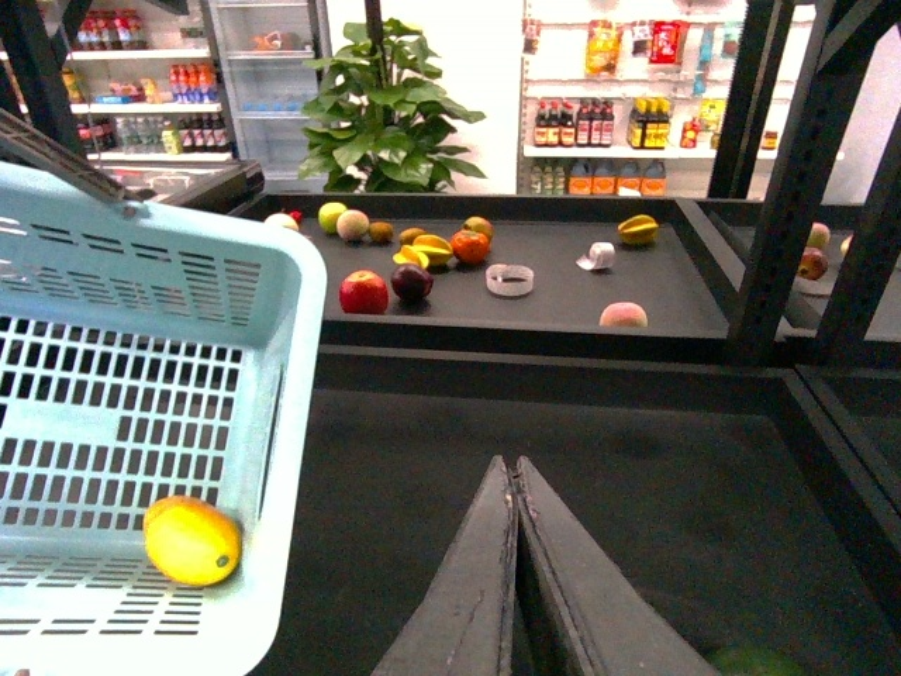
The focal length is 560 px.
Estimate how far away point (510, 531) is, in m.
0.08
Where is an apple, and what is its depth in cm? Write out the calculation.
Location: (363, 289)
Opposite edges: (339, 291), (386, 291)
Size in pixels = 386 - 339 = 47 px
Actual size ~ 8.6 cm
Distance from the camera = focal length * actual size / size in pixels = 560 * 8.6 / 47 = 102.5 cm
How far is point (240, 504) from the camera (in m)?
0.48
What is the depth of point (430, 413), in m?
0.81
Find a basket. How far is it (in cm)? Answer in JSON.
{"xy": [161, 324], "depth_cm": 50.6}
